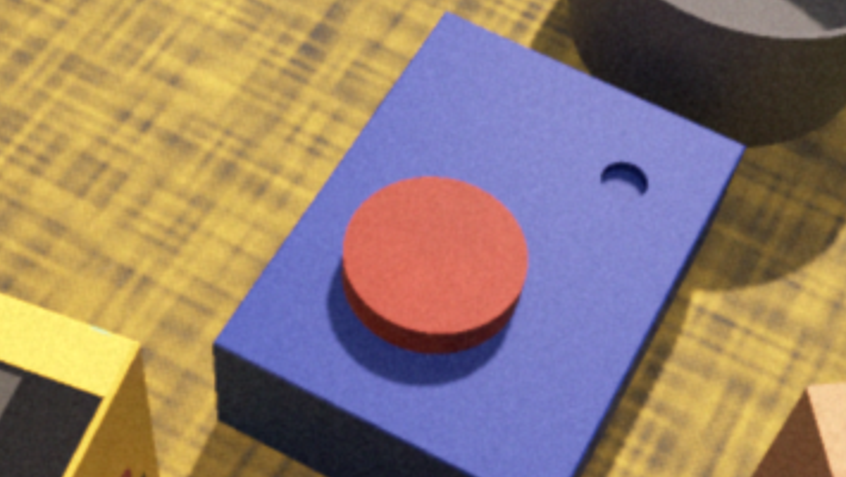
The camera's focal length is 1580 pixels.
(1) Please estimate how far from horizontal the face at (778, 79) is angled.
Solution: 87°.
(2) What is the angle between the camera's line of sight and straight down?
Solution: 34°.
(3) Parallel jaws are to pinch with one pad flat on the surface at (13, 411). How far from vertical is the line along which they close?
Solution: 0°.
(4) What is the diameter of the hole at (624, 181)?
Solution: 1.1cm.
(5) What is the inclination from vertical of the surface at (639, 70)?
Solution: 6°.
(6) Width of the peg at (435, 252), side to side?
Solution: 3.9cm.
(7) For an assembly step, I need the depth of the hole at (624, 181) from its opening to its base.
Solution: 0.3cm.
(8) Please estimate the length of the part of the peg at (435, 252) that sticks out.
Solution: 0.9cm.
